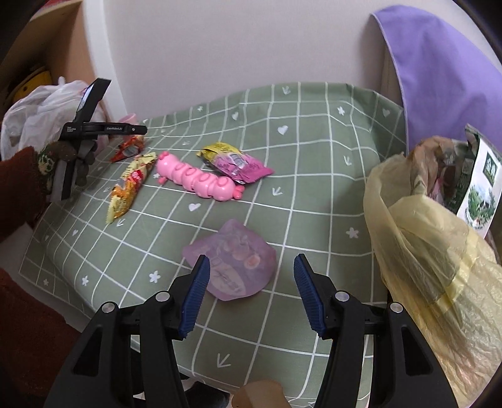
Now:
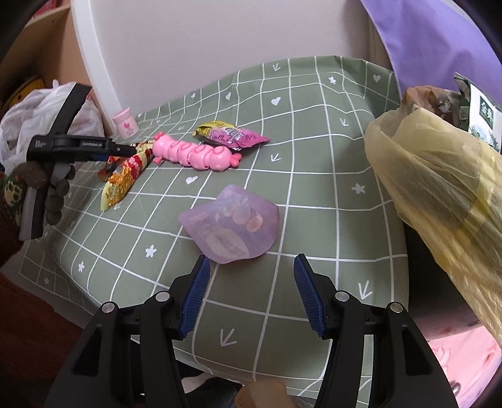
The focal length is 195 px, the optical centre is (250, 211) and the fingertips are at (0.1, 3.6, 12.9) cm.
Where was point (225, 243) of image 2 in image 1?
[225, 278]
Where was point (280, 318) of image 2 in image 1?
[269, 348]
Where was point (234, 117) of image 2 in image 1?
[239, 140]
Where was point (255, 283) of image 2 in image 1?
[249, 318]
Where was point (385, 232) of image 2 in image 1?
[370, 280]
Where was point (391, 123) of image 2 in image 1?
[393, 169]
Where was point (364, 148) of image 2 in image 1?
[363, 199]
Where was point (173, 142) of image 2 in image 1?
[178, 164]
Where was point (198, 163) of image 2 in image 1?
[201, 191]
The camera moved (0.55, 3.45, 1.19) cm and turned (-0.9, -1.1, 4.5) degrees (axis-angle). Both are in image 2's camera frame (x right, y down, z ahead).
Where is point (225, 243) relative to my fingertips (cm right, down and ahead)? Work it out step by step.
In image 1: (225, 278)
Lens distortion: too large to triangulate
Depth ≈ 16.0 cm
Right of the camera = (x − centre x) × depth / focal length = (225 − 250) × 16.0 / 195 = -2.1 cm
Down from the camera = (y − centre y) × depth / focal length = (243 − 211) × 16.0 / 195 = 2.6 cm
From the fingertips = (right, down, depth) − fingertips = (-2.1, 2.6, 16.0) − (0.1, 3.6, 12.9) = (-2.2, -1.0, 3.1) cm
If I closed now, would that point be between the fingertips? no
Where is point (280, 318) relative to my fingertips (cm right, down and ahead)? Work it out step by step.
In image 1: (269, 348)
Lens distortion: too large to triangulate
Depth ≈ 11.9 cm
Right of the camera ≈ 2.1 cm
Down from the camera ≈ 7.5 cm
From the fingertips = (right, down, depth) − fingertips = (2.1, 7.5, 11.9) − (0.1, 3.6, 12.9) = (2.0, 3.9, -1.0) cm
If I closed now, would that point be between the fingertips? no
